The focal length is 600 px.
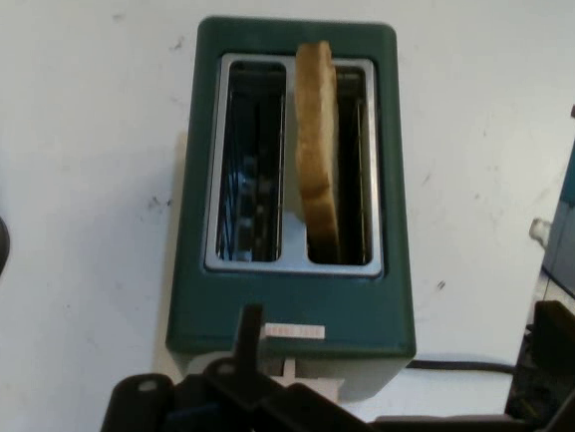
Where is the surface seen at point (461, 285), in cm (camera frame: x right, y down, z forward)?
(13.8, 5.5, 48.0)

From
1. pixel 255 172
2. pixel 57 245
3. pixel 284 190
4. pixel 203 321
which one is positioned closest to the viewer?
pixel 203 321

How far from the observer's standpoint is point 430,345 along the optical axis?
0.46 m

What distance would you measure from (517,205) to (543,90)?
0.13 m

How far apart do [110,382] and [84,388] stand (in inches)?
0.71

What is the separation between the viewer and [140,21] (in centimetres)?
57.7

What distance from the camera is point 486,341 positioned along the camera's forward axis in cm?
46.2

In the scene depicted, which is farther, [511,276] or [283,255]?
[511,276]

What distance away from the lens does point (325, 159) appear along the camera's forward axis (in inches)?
11.60

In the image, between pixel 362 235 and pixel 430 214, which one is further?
pixel 430 214

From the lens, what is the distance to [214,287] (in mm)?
305

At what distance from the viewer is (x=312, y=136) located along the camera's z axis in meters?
0.29

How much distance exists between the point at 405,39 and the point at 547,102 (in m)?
0.14

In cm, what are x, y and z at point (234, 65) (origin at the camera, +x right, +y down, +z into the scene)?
(-3.2, -9.1, 36.6)

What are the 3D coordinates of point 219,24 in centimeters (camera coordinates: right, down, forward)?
(-4.2, -11.8, 37.2)

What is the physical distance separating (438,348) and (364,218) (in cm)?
17.0

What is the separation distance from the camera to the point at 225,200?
33.6cm

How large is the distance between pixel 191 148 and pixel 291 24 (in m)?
0.10

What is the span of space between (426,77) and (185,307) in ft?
1.19

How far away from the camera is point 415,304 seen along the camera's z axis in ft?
1.55

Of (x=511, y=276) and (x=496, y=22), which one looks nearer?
(x=511, y=276)

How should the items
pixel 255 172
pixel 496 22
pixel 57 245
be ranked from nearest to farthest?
1. pixel 255 172
2. pixel 57 245
3. pixel 496 22

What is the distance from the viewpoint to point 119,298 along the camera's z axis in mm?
463
